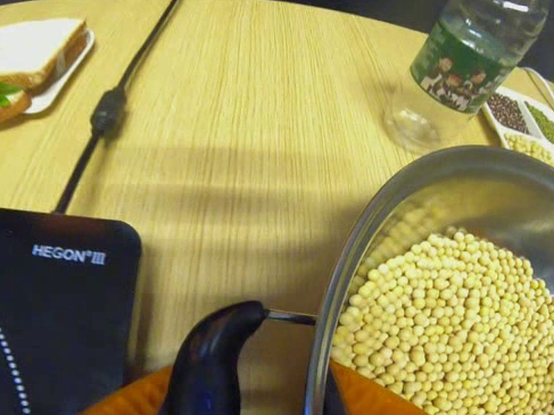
* **closer one (the curved black loop handle seen at x=212, y=405, the round stainless-steel pot seen at x=546, y=200):** curved black loop handle
* **front-most of the spot at pixel x=482, y=49, the light wooden round bench seen at x=228, y=132:** spot at pixel x=482, y=49
* **the light wooden round bench seen at x=228, y=132–the curved black loop handle seen at x=212, y=405 distance (millimetres):** 208
